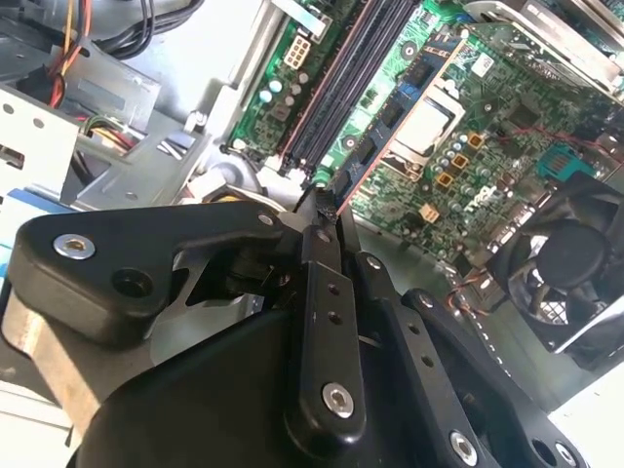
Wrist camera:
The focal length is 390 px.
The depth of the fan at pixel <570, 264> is 23.9 centimeters.
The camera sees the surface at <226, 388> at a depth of 6.3 centimeters.
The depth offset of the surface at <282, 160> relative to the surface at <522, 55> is 5.0 centimeters.
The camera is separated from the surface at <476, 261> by 32.8 centimeters.
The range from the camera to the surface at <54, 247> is 6.8 centimeters.
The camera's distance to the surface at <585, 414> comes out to 22.4 centimeters.
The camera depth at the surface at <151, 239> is 8.2 centimeters.
